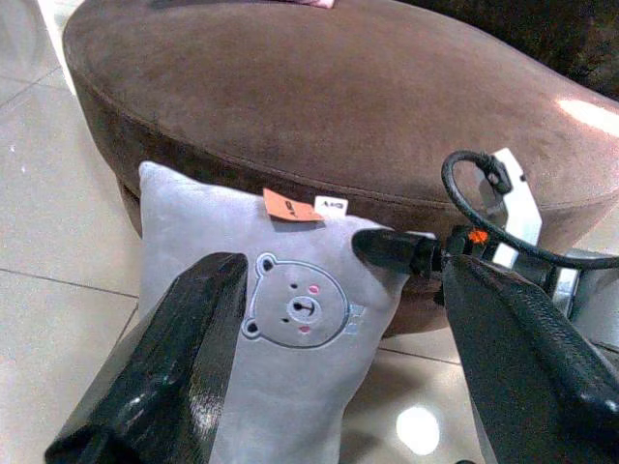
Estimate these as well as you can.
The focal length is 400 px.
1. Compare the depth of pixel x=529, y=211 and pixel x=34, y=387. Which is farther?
Pixel x=34, y=387 is more distant.
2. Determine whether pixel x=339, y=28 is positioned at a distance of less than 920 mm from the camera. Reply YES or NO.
YES
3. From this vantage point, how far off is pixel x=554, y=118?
Close to 437 mm.
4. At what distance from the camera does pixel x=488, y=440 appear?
79 mm from the camera.
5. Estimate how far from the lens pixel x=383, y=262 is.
313 mm.
